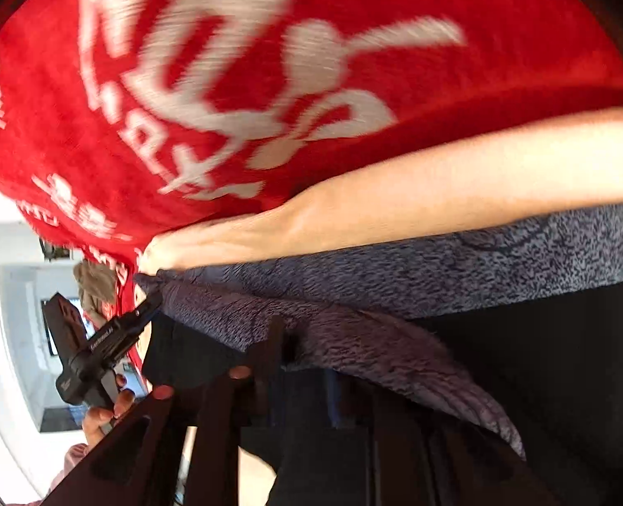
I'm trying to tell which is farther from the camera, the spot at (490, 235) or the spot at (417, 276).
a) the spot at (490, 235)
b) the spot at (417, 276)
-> b) the spot at (417, 276)
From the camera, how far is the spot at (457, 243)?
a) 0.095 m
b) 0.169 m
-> a) 0.095 m
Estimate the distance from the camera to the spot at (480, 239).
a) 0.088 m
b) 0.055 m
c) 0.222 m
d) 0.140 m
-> a) 0.088 m
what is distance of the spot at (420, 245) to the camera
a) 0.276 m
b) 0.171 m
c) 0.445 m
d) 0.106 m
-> d) 0.106 m
